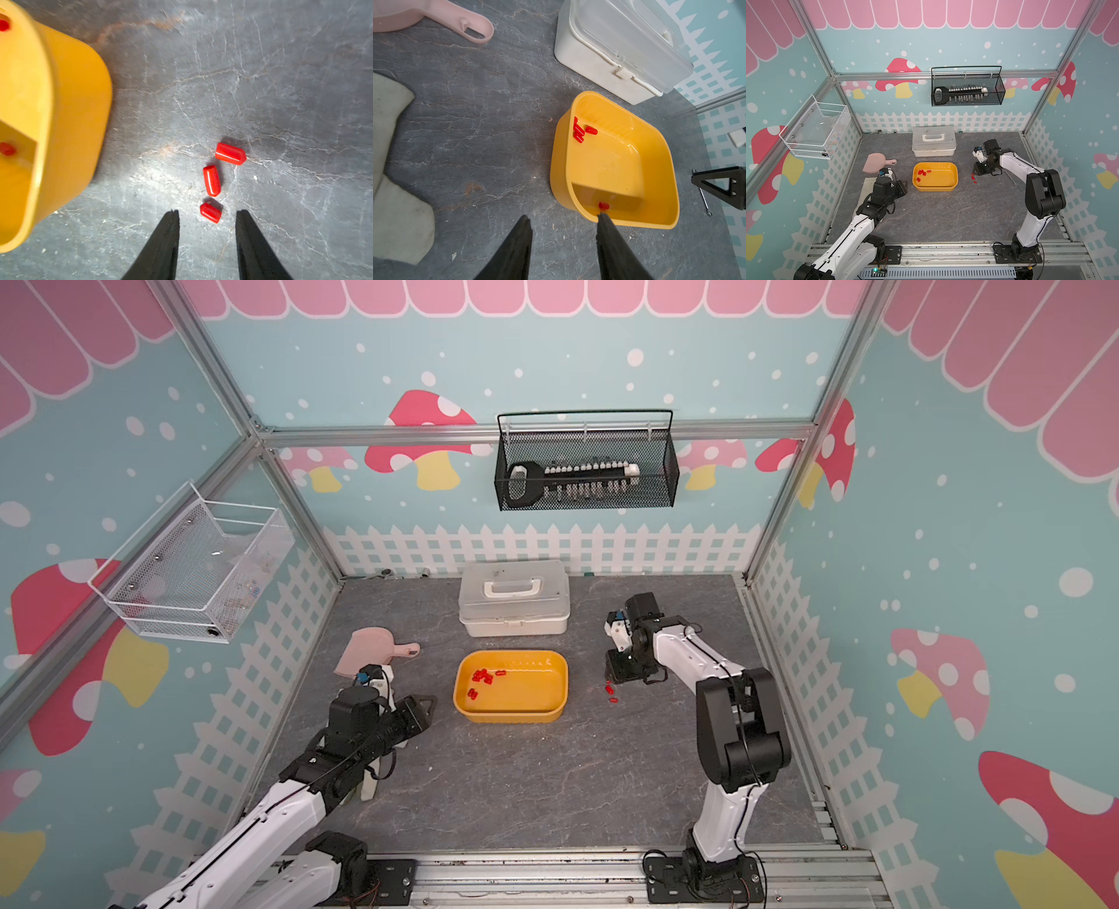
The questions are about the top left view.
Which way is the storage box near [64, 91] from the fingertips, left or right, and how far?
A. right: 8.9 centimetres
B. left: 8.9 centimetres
B. left: 8.9 centimetres

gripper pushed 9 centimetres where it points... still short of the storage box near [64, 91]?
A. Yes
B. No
B. No

